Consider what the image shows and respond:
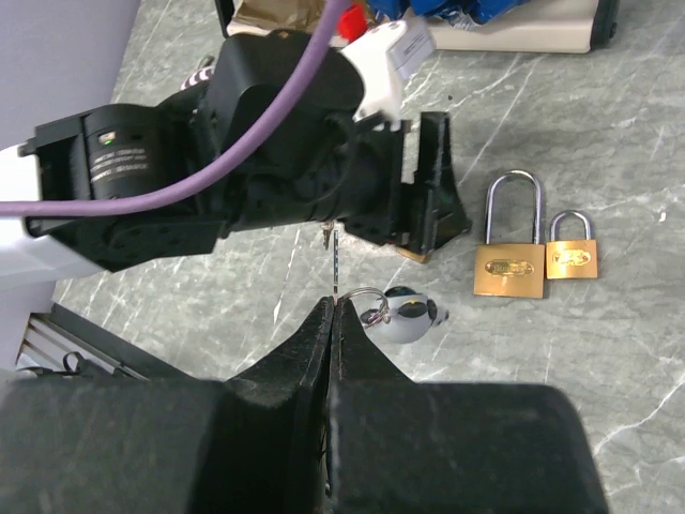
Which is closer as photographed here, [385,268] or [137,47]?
[385,268]

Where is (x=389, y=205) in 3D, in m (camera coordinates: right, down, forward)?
(0.027, -0.035, 0.298)

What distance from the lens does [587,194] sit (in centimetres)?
34.9

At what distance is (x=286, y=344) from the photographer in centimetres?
10.1

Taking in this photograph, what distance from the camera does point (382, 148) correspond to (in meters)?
0.286

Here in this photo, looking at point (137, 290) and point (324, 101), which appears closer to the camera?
point (324, 101)

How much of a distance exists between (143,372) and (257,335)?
0.216 meters

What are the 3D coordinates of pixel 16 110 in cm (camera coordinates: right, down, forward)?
(-54.5, -23.5, 68.1)

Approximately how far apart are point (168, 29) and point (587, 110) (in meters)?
0.672

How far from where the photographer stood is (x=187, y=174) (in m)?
0.232

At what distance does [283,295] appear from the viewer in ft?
1.597

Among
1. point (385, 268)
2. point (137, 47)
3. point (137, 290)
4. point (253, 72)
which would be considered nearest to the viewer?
point (253, 72)

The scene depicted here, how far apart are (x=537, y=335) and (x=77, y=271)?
33.2 centimetres

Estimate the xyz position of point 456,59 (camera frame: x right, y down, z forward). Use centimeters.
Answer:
(10.9, -20.1, 43.1)

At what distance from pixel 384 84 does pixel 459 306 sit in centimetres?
21.0

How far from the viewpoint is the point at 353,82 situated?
0.209 m

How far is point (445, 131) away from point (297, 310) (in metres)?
0.269

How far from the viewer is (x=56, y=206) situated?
193 mm

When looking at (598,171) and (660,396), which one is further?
(598,171)

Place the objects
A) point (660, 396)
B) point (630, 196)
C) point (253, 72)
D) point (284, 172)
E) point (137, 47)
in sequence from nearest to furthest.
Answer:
point (253, 72) → point (284, 172) → point (660, 396) → point (630, 196) → point (137, 47)

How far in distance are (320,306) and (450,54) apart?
0.393m

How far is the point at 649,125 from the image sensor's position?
1.100ft

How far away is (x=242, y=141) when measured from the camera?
0.614ft
